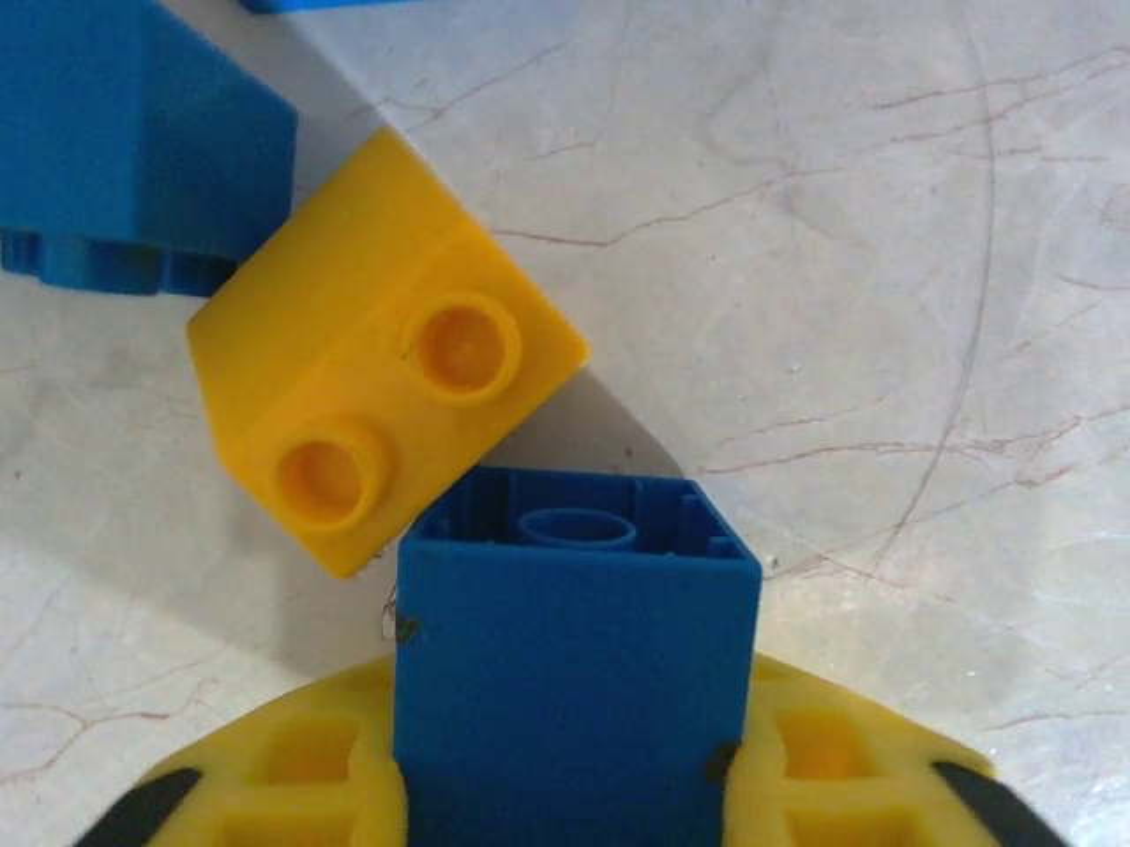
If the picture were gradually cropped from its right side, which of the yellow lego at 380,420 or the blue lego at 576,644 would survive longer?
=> the yellow lego
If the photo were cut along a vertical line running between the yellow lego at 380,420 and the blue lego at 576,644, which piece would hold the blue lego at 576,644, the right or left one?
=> right
